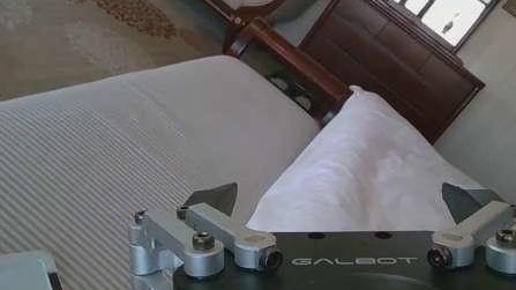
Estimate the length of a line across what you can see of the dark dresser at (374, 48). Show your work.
Real size ≈ 112.3 cm
Edges: (324, 12), (460, 111)
Size in the image = √((460 − 324)² + (111 − 12)²) = 168 px
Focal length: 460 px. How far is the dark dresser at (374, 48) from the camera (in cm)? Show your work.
Distance = focal length × real size ÷ size in the image = 460 × 112.3 ÷ 168 = 307.5 cm
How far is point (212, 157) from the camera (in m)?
0.965
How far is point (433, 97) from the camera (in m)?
3.054
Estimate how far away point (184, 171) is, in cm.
85.6
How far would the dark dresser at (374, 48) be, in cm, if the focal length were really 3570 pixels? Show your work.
Distance = focal length × real size ÷ size in the image = 3570 × 112.3 ÷ 168 = 2386.4 cm
